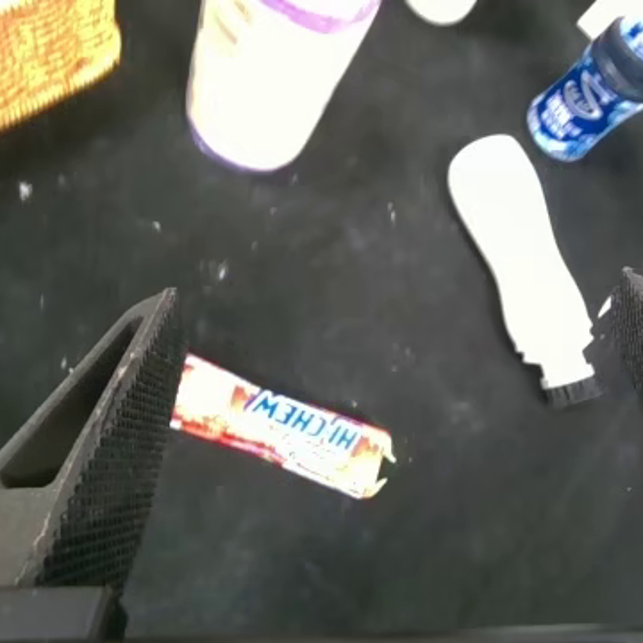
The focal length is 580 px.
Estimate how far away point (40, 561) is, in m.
0.07
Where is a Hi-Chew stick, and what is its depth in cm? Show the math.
Pixel: (283, 425)
Opposite edges: (270, 461), (294, 401)
Apparent span = √((294 − 270)² + (461 − 401)²) = 65 px
Actual span ≈ 2.7 cm
Distance from the camera = focal length × actual span / apparent span = 580 × 2.7 / 65 = 24.1 cm
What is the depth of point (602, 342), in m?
0.34
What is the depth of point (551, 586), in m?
0.28
